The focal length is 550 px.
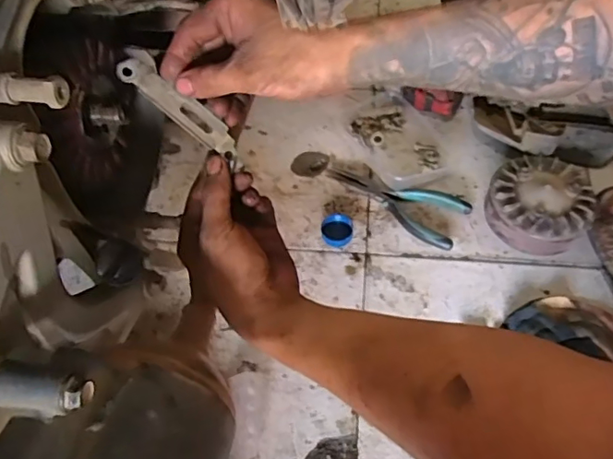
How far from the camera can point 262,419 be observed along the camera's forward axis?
0.571m

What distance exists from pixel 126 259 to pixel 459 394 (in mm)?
228

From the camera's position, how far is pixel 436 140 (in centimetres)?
78.6

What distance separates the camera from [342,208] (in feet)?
2.390

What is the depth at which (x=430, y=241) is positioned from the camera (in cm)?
67.2

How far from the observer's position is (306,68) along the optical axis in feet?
1.176

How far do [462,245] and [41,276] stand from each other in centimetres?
50.7

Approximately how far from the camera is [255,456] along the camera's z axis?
554mm

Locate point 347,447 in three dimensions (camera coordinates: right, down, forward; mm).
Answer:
(43, 226, 564)

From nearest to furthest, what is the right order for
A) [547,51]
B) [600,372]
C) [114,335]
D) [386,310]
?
1. [600,372]
2. [547,51]
3. [114,335]
4. [386,310]

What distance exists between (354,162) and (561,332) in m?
0.347

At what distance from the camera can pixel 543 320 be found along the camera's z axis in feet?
2.011

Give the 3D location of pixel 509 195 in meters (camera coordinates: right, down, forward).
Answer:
(0.251, -0.042, 0.664)

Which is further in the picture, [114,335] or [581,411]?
[114,335]

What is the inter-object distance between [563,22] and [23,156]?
0.991 feet

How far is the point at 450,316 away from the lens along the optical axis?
0.630m

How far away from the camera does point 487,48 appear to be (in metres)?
0.337

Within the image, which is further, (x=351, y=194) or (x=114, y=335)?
(x=351, y=194)

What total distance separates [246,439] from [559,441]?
40.3cm

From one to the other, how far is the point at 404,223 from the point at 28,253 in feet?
1.598

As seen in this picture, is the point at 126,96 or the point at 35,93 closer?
the point at 35,93

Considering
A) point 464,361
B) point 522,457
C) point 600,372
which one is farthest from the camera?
point 464,361

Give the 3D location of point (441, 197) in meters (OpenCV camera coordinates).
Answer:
(0.178, -0.042, 0.711)
